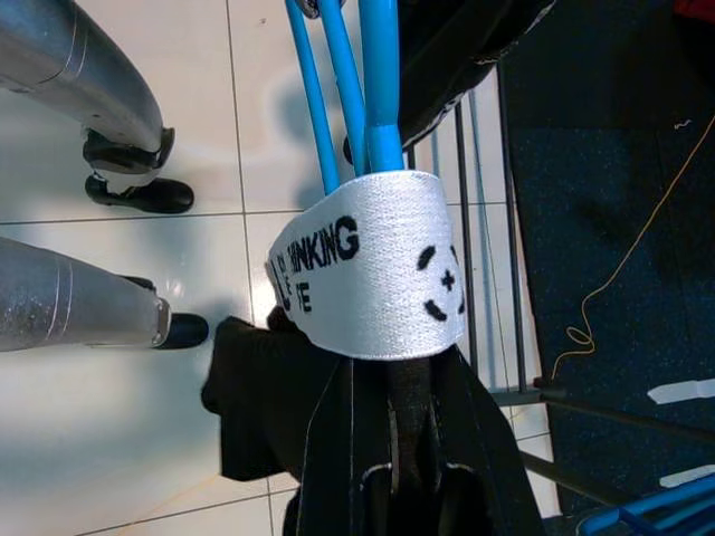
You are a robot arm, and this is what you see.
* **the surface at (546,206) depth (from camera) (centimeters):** 105.4
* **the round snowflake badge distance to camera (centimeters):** No round snowflake badge in this image
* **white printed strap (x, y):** (369,262)
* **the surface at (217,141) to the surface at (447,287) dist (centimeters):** 75.7
